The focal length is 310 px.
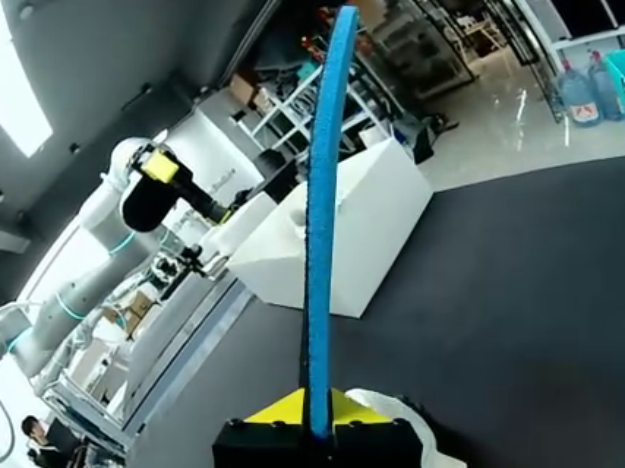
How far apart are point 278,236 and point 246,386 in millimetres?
397

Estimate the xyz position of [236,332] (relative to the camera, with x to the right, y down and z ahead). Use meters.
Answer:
(-0.199, 0.252, 0.751)

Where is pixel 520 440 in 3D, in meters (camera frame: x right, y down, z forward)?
(0.166, 0.157, 0.160)

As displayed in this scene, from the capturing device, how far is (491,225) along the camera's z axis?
15.36 inches

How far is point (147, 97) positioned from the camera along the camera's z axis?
4.20m

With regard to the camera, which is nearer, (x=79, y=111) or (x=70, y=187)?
(x=79, y=111)

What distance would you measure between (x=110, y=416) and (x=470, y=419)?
2.22m

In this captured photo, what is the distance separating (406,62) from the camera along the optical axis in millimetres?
4431

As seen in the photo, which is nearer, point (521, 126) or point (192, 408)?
point (192, 408)

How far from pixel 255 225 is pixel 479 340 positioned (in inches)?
52.04

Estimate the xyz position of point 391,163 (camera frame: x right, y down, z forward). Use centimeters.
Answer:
(13.6, -12.6, 51.5)

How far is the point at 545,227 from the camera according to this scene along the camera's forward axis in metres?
0.31

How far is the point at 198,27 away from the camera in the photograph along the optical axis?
11.190ft

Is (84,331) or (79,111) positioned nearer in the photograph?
(84,331)

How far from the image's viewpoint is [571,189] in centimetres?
31.1

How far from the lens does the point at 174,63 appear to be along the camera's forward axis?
410.2 centimetres

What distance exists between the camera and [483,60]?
14.318ft

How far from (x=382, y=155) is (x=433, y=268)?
21.1 centimetres

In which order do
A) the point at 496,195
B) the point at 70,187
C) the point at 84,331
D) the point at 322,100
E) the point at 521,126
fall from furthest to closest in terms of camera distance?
the point at 70,187, the point at 521,126, the point at 84,331, the point at 496,195, the point at 322,100

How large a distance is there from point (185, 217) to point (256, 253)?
3.39m

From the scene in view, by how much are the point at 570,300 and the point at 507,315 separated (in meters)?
0.07

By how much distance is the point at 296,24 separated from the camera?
2.89 m

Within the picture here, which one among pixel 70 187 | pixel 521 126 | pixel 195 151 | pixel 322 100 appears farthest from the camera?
pixel 195 151
